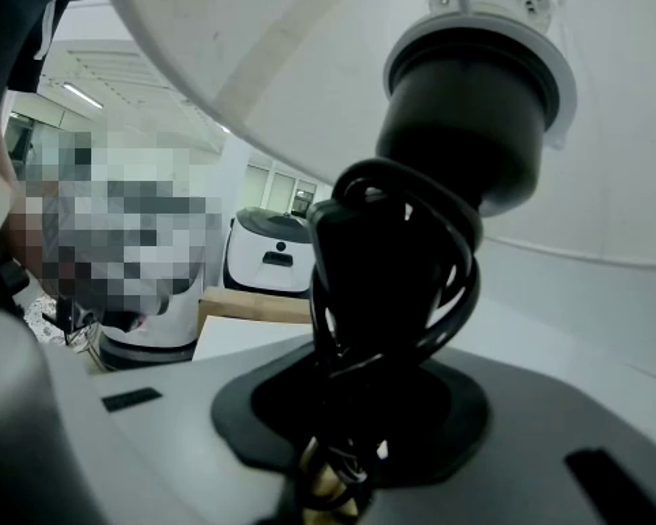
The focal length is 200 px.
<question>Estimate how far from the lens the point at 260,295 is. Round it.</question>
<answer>Depth: 102 cm.</answer>
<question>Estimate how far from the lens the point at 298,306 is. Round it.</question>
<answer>Depth: 101 cm.</answer>
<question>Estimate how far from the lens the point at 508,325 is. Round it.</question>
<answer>Depth: 34 cm.</answer>
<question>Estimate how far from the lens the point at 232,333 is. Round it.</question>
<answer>Depth: 55 cm.</answer>
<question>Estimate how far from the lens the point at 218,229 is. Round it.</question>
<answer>Depth: 145 cm.</answer>
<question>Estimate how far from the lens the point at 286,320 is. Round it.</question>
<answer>Depth: 92 cm.</answer>
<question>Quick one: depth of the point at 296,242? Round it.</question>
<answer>113 cm from the camera.</answer>
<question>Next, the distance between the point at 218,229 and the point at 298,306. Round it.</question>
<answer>roughly 91 cm</answer>
